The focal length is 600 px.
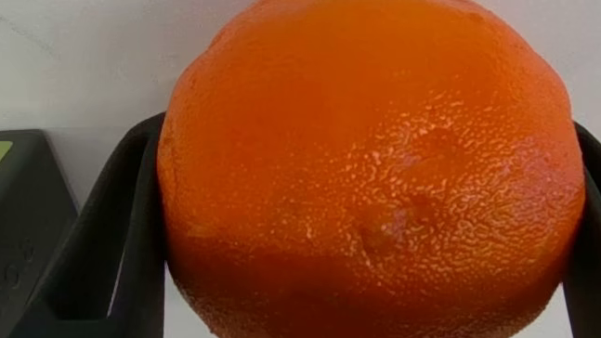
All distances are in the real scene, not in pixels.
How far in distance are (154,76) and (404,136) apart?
8.3cm

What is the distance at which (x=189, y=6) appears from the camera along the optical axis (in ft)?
0.44

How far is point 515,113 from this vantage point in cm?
8.4

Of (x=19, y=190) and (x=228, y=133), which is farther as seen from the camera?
(x=19, y=190)

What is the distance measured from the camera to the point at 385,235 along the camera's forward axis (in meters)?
0.08

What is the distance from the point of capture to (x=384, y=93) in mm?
82

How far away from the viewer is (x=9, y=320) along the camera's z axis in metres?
0.13

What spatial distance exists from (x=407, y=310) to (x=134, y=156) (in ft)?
0.19

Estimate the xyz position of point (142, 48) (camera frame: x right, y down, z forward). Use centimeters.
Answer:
(-3.7, -2.8, 14.1)

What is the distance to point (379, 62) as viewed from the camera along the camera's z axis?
0.273ft

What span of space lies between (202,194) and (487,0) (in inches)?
3.43

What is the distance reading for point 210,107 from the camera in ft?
0.29

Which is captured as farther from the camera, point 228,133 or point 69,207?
point 69,207

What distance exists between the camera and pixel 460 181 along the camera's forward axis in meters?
0.08

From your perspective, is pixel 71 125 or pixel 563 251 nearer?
pixel 563 251

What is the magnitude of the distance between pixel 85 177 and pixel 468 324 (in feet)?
0.36

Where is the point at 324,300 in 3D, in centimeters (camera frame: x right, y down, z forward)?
(0.3, 1.8, 8.3)

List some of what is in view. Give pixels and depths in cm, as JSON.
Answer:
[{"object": "orange", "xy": [369, 181], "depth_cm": 7.9}]
